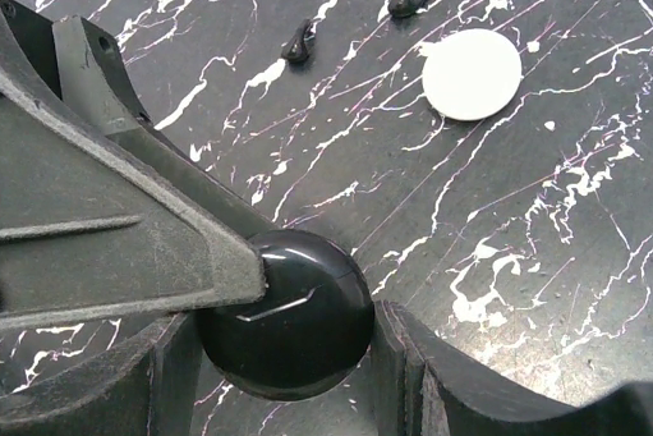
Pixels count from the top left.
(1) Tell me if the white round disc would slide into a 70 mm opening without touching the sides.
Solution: yes
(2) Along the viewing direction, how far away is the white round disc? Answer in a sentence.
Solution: It's about 260 mm away.
